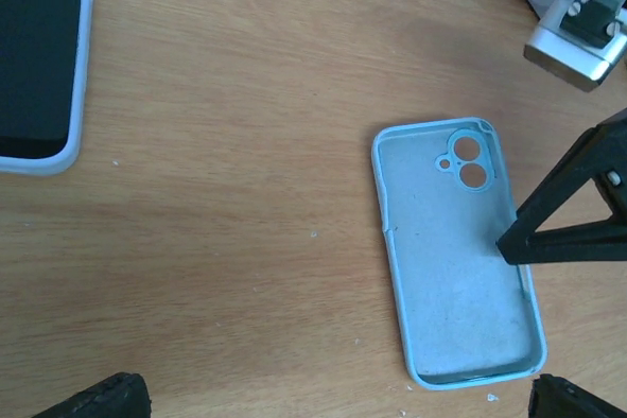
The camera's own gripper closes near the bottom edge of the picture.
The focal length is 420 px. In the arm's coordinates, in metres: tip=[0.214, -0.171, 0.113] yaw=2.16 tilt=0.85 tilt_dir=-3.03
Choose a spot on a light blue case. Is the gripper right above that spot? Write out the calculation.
Light blue case: at (470, 323)
Spot straight below the gripper: (228, 382)
Offset right in the picture ≈ 0.135 m
Offset up in the picture ≈ 0.034 m
Picture right, in the arm's axes = (cos(yaw), sin(yaw)) = (cos(2.16), sin(2.16)) = (-0.556, 0.831)
Picture up, in the arm's axes = (-sin(yaw), cos(yaw)) = (-0.831, -0.556)
Move = offset right * picture right + offset up * picture up = 0.135 * (-0.556, 0.831) + 0.034 * (-0.831, -0.556) = (-0.103, 0.093) m
Goal = tip + move = (0.214, -0.171) + (-0.103, 0.093) = (0.111, -0.078) m
Distance to move = sqrt((-0.103)^2 + 0.093^2) = 0.139 m
Lined up (within 0.02 m)? 0.139 >= 0.02, so no
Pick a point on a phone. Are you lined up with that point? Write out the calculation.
Phone: at (44, 32)
Spot straight below the gripper: (228, 382)
Offset right in the picture ≈ -0.093 m
Offset up in the picture ≈ 0.140 m
Picture right, in the arm's axes = (cos(yaw), sin(yaw)) = (cos(2.16), sin(2.16)) = (-0.556, 0.831)
Picture up, in the arm's axes = (-sin(yaw), cos(yaw)) = (-0.831, -0.556)
Move = offset right * picture right + offset up * picture up = -0.093 * (-0.556, 0.831) + 0.140 * (-0.831, -0.556) = (-0.065, -0.155) m
Goal = tip + move = (0.214, -0.171) + (-0.065, -0.155) = (0.149, -0.326) m
Distance to move = sqrt((-0.065)^2 + (-0.155)^2) = 0.168 m
Lined up (within 0.02 m)? 0.168 >= 0.02, so no
